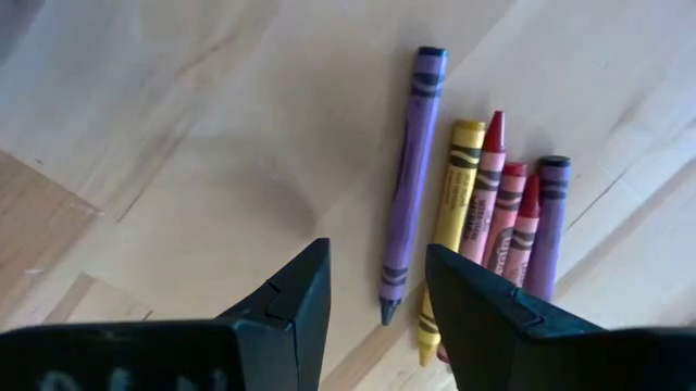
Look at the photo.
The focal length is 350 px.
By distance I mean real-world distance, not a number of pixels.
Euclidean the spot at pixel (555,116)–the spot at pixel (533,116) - 8 mm
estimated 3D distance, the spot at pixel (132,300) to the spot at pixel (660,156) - 187 mm
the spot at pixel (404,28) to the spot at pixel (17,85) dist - 103 mm
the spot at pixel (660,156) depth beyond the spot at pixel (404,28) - 25 mm
